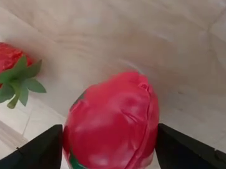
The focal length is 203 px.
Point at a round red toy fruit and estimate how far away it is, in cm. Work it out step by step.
Position in the image: (113, 137)
Opposite edges: (63, 154), (158, 110)
Apparent span = sqrt((158 - 63)^2 + (154 - 110)^2) = 105 px
Actual span ≈ 5.0 cm
Depth = focal length * actual span / apparent span = 203 * 5.0 / 105 = 9.7 cm
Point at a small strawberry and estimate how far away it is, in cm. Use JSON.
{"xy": [4, 68], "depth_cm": 11.7}
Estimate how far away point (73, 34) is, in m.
0.11
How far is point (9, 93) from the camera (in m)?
0.12
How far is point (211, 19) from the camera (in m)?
0.09
